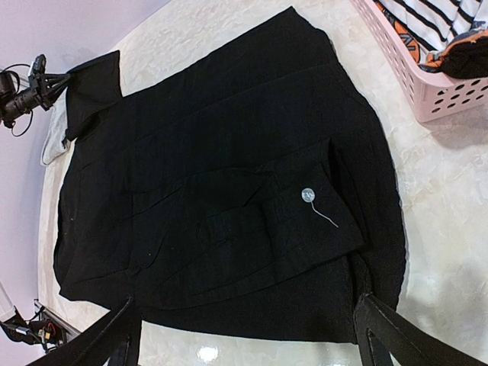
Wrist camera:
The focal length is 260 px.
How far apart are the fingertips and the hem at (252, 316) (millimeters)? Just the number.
149
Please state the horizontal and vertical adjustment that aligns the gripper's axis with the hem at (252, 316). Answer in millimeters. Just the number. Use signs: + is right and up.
6, -120
